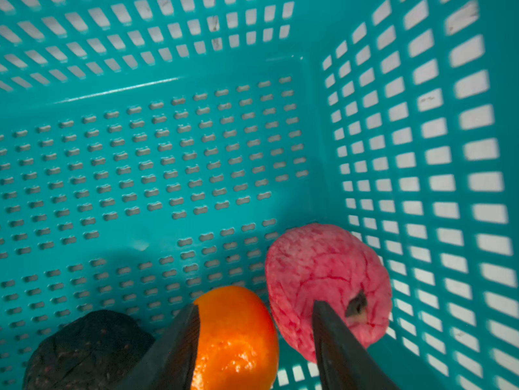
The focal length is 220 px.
On a centred gripper, which side is a bumper pad against the teal basket seen at x=158, y=132 least needed, left or right?
right
If this image were rotated a full 360 degrees, on which side of the pink food seen at x=320, y=266 would the dark food seen at x=85, y=358 be, right or left?
left
Is the pixel column number of the dark food seen at x=85, y=358 higher than that of the image's centre column?
no
